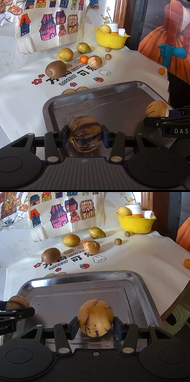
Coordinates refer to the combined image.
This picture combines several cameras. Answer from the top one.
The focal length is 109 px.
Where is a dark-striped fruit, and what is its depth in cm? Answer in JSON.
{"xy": [84, 133], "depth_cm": 11.6}
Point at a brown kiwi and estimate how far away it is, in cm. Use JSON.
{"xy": [56, 69], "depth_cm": 27.4}
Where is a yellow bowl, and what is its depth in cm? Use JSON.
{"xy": [110, 39], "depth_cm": 49.0}
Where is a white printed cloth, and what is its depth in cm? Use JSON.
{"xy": [127, 68], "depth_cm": 39.7}
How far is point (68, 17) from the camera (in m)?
0.377
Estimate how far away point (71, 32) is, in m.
0.437
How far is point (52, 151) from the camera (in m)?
0.070
